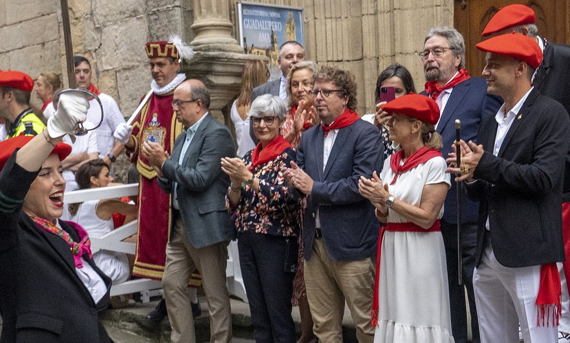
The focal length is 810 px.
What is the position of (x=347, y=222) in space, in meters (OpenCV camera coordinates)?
(0.38, 0.30, 4.83)

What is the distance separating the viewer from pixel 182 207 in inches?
232

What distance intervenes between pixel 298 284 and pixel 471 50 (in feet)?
10.2

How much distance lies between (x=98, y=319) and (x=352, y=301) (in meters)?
1.97

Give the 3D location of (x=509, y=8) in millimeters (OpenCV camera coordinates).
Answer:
(1269, -920, 4563)

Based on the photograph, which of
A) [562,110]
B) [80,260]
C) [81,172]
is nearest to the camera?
[80,260]

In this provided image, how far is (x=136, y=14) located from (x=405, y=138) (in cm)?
510

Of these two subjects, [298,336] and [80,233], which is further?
[298,336]

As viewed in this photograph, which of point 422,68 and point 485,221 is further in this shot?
point 422,68

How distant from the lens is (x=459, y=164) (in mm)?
3915

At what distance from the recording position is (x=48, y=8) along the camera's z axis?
1054cm

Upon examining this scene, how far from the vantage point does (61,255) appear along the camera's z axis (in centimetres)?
309

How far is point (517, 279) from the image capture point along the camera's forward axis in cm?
390

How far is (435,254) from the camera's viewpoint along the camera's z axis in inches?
172

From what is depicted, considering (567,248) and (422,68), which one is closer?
(567,248)

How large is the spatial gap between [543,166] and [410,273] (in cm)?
96

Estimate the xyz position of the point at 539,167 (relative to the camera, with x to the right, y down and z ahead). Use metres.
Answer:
(1.20, -0.02, 3.81)

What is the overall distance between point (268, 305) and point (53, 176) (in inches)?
94.9

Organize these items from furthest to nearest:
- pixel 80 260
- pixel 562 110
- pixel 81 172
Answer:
pixel 81 172 → pixel 562 110 → pixel 80 260

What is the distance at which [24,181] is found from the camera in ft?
9.01

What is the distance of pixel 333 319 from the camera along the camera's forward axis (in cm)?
498

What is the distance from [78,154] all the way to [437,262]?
13.1 feet

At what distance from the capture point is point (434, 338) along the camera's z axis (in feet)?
14.2
